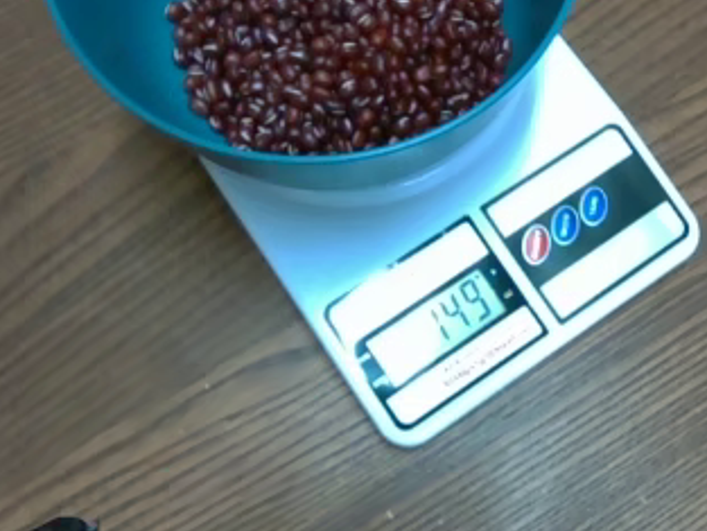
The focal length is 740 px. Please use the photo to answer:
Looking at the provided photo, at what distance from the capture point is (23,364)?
309 mm

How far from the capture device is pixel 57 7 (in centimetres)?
22.9

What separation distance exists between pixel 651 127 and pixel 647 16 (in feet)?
0.185

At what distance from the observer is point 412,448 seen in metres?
0.282

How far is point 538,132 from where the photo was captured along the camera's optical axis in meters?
0.291

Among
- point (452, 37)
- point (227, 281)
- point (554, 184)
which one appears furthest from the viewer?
point (227, 281)

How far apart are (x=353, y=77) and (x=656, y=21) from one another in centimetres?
16.0

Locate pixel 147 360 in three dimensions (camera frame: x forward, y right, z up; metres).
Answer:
(0.304, -0.080, -0.038)

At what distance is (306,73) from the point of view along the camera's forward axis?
268mm

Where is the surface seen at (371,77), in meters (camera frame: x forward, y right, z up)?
(0.262, 0.007, 0.065)

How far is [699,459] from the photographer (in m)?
0.269

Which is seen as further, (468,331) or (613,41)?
(613,41)

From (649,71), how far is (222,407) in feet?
0.770

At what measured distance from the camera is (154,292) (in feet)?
1.024

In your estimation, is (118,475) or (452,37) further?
(118,475)

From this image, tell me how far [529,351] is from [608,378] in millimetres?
38

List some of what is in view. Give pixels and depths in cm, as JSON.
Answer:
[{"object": "scale", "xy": [303, 233], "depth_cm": 29.0}, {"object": "bowl", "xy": [100, 7], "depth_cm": 25.4}]

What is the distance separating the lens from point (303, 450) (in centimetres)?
28.7
